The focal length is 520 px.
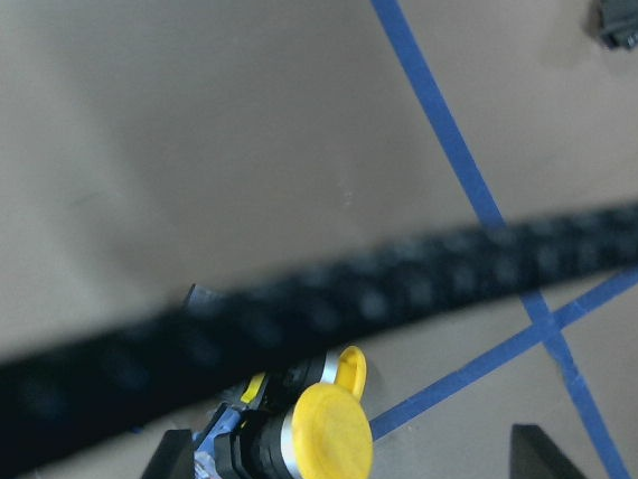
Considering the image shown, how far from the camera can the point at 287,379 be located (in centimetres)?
19.6

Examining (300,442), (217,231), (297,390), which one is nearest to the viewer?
(300,442)

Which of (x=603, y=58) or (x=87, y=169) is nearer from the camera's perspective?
(x=87, y=169)

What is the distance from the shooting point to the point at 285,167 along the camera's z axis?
0.218 metres

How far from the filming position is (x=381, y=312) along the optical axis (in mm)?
232

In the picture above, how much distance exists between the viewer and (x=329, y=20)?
21.3 cm

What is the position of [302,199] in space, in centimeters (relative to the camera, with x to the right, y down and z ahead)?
(-0.7, -1.7, 22.1)

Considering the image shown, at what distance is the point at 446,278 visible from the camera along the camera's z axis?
0.770 ft

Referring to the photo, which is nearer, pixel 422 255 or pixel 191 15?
pixel 191 15

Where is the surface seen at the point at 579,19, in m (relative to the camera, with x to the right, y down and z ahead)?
(0.112, -0.094, 0.227)

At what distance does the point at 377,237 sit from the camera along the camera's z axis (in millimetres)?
228

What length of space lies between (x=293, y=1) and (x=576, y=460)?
0.826ft

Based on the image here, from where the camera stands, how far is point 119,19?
0.663ft

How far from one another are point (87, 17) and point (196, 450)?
17.2 cm

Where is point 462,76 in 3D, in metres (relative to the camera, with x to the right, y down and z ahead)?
(0.061, -0.069, 0.224)

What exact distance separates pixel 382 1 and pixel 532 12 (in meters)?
0.065

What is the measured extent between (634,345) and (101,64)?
10.67 inches

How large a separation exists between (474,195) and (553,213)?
0.039 metres

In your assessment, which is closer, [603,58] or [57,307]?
[57,307]

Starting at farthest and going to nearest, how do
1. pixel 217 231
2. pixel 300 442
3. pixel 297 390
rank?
pixel 217 231, pixel 297 390, pixel 300 442

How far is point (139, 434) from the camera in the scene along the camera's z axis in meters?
0.223

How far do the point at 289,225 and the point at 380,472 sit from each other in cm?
12.5

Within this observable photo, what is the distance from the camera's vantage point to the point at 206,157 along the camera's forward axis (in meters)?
0.213
